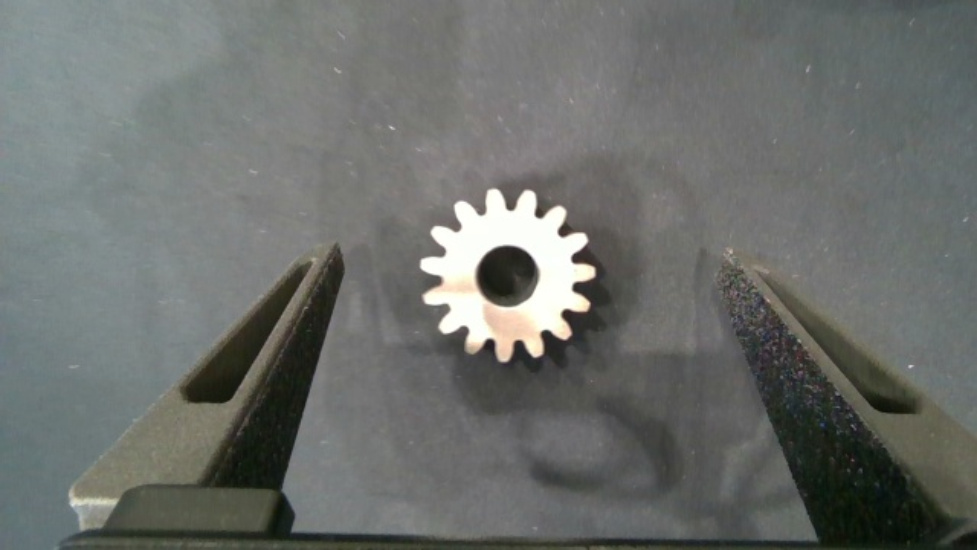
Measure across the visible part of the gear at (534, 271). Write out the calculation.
True size ≈ 3.7 cm
Endpoints: (441, 280), (593, 267)
Apparent size = √((593 − 441)² + (280 − 267)²) = 153 px
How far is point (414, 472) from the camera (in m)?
0.155
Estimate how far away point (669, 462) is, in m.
0.153
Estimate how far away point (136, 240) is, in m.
0.148
